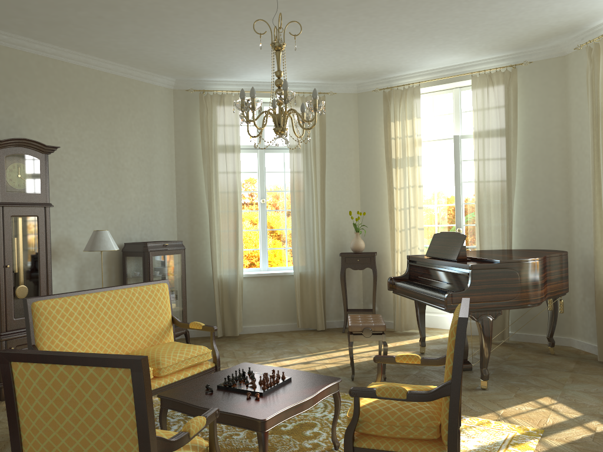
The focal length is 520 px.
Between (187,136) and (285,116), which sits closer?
(285,116)

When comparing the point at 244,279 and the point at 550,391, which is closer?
the point at 550,391

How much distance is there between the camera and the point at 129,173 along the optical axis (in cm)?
668

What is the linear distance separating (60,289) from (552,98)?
6204 millimetres

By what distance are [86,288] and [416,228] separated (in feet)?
14.2

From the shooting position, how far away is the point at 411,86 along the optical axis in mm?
7156

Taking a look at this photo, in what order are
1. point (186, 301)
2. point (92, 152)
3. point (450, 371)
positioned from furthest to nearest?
point (186, 301) > point (92, 152) > point (450, 371)

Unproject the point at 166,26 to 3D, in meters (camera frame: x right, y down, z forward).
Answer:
(-1.37, -2.02, 5.30)

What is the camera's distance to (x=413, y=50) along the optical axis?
624cm

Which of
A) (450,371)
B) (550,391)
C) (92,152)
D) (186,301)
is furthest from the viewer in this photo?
(186,301)

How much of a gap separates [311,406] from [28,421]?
167 cm

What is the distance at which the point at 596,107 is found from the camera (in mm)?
5554

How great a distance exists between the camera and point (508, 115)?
21.1ft

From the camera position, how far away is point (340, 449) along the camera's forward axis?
3.58m

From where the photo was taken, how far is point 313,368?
18.5ft

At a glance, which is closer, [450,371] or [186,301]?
[450,371]

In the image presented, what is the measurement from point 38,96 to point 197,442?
4.69 meters

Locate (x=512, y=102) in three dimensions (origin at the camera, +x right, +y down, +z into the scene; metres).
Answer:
(2.59, -1.52, 6.42)

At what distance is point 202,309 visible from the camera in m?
7.39

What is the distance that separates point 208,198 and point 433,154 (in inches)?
129

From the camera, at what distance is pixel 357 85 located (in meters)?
7.70

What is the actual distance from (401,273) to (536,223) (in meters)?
1.84

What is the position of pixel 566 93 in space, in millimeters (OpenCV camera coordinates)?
(3172, -1581, 6244)
